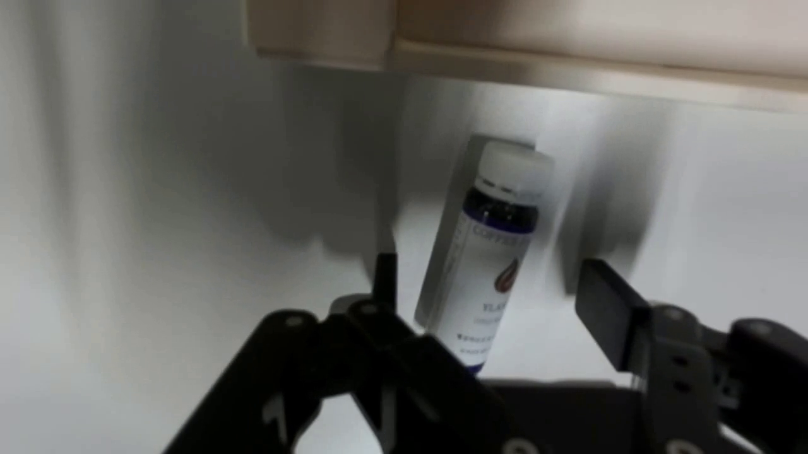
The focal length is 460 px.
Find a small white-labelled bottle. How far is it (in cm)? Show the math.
Position in the image: (480, 284)
Opposite edges: (452, 242), (519, 267)
Size in pixels = √((519 - 452)² + (267 - 242)²) = 72 px
True size ≈ 2.3 cm
Depth = focal length × true size / size in pixels = 460 × 2.3 / 72 = 14.7 cm
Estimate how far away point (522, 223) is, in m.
0.14
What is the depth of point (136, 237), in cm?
15.7
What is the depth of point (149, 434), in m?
0.19
